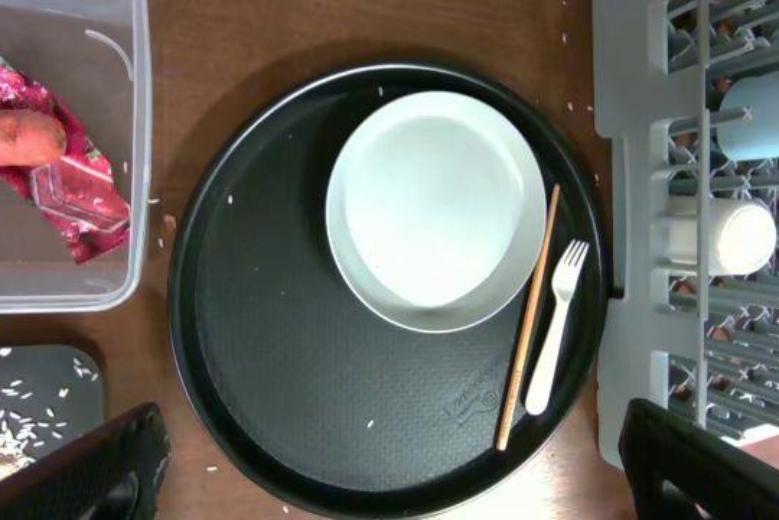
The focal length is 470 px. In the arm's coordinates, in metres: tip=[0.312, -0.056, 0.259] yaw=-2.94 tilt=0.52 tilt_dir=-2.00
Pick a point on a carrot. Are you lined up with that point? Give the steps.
Carrot: at (3, 137)
Going straight down, the gripper lands at: (280, 288)
Gap right in the image: about -0.157 m
Gap up in the image: about 0.092 m
Image right, in the arm's axes = (cos(yaw), sin(yaw)) = (cos(-2.94), sin(-2.94)) = (-0.980, -0.200)
Image up, in the arm's axes = (-sin(yaw), cos(yaw)) = (0.200, -0.980)
Move = gap right * image right + gap up * image up = -0.157 * (-0.980, -0.200) + 0.092 * (0.200, -0.980) = (0.172, -0.059) m
Target = tip + move = (0.312, -0.056) + (0.172, -0.059) = (0.484, -0.115) m
Distance to move = sqrt(0.172^2 + (-0.059)^2) = 0.182 m
Lined up (within 0.02 m)? 0.182 >= 0.02, so no
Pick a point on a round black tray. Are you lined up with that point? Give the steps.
Round black tray: at (346, 403)
Going straight down, the gripper lands at: (280, 288)
Gap right in the image: about 0.051 m
Gap up in the image: about -0.093 m
Image right, in the arm's axes = (cos(yaw), sin(yaw)) = (cos(-2.94), sin(-2.94)) = (-0.980, -0.200)
Image up, in the arm's axes = (-sin(yaw), cos(yaw)) = (0.200, -0.980)
Move = gap right * image right + gap up * image up = 0.051 * (-0.980, -0.200) + (-0.093) * (0.200, -0.980) = (-0.069, 0.081) m
Target = tip + move = (0.312, -0.056) + (-0.069, 0.081) = (0.243, 0.025) m
Distance to move = sqrt((-0.069)^2 + 0.081^2) = 0.106 m
Lined up (within 0.02 m)? 0.106 >= 0.02, so no
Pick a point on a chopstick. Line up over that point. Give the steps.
Chopstick: at (514, 389)
Going straight down, the gripper lands at: (280, 288)
Gap right in the image: about 0.200 m
Gap up in the image: about -0.093 m
Image right, in the arm's axes = (cos(yaw), sin(yaw)) = (cos(-2.94), sin(-2.94)) = (-0.980, -0.200)
Image up, in the arm's axes = (-sin(yaw), cos(yaw)) = (0.200, -0.980)
Move = gap right * image right + gap up * image up = 0.200 * (-0.980, -0.200) + (-0.093) * (0.200, -0.980) = (-0.215, 0.051) m
Target = tip + move = (0.312, -0.056) + (-0.215, 0.051) = (0.097, -0.005) m
Distance to move = sqrt((-0.215)^2 + 0.051^2) = 0.221 m
Lined up already (within 0.02 m)? 0.221 >= 0.02, so no
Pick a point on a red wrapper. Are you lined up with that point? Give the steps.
Red wrapper: at (68, 187)
Going straight down, the gripper lands at: (280, 288)
Gap right in the image: about -0.132 m
Gap up in the image: about 0.068 m
Image right, in the arm's axes = (cos(yaw), sin(yaw)) = (cos(-2.94), sin(-2.94)) = (-0.980, -0.200)
Image up, in the arm's axes = (-sin(yaw), cos(yaw)) = (0.200, -0.980)
Move = gap right * image right + gap up * image up = -0.132 * (-0.980, -0.200) + 0.068 * (0.200, -0.980) = (0.143, -0.040) m
Target = tip + move = (0.312, -0.056) + (0.143, -0.040) = (0.455, -0.096) m
Distance to move = sqrt(0.143^2 + (-0.040)^2) = 0.148 m
Lined up (within 0.02 m)? 0.148 >= 0.02, so no
